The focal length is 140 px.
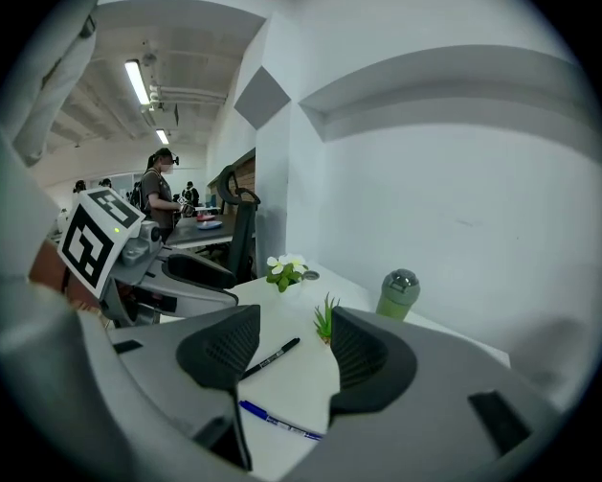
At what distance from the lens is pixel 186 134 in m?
3.009

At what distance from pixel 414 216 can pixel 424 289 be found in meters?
0.251

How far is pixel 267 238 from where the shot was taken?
83.2 centimetres

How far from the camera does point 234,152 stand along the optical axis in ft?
4.703

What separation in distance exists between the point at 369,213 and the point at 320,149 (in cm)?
38.5

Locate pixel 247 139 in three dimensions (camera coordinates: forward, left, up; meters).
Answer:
(1.082, 0.479, 0.908)

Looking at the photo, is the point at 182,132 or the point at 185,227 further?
the point at 182,132

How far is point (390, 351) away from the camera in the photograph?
0.136 feet

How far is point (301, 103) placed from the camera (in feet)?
1.587

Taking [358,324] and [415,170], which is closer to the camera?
[358,324]

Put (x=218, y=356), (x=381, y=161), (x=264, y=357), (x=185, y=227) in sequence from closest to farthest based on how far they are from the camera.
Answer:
(x=218, y=356)
(x=264, y=357)
(x=381, y=161)
(x=185, y=227)

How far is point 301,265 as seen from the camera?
1.266 ft

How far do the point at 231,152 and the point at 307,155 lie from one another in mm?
1497

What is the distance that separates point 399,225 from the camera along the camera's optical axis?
43.8 cm

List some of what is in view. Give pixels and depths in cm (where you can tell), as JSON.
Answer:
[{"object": "blue pen", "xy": [278, 422]}, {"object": "black pen", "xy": [273, 357], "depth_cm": 24.1}]

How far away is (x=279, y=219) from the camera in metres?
0.682

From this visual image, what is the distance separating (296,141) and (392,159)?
39.1cm

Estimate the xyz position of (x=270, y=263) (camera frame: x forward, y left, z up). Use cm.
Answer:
(35.5, 7.7, -5.8)
